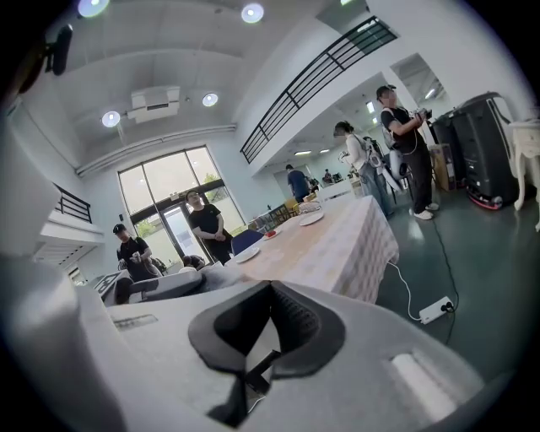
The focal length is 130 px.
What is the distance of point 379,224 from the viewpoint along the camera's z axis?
1.710 feet

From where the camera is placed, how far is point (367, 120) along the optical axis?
3.291 metres

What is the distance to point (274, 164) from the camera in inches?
218.55

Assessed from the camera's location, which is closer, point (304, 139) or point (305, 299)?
point (305, 299)

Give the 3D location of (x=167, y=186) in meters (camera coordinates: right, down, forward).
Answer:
(-3.465, -0.988, 3.543)

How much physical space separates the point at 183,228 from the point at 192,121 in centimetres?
384.7

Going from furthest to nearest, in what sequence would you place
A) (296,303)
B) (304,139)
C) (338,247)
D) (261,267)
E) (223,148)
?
1. (223,148)
2. (304,139)
3. (261,267)
4. (338,247)
5. (296,303)

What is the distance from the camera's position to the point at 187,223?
12.398 ft

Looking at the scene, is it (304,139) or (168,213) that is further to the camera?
(304,139)

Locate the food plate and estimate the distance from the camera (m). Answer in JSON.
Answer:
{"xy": [268, 235], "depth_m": 0.834}

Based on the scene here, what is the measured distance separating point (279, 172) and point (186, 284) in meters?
6.343

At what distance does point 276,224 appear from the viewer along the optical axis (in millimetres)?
4079

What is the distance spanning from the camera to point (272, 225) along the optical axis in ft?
13.063

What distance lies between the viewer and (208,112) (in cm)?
385.0

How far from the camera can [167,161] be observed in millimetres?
3622

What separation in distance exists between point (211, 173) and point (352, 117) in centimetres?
528.1

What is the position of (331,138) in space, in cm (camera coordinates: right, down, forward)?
(245.2, -316.4, 446.4)

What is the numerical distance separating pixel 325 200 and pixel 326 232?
2.820ft
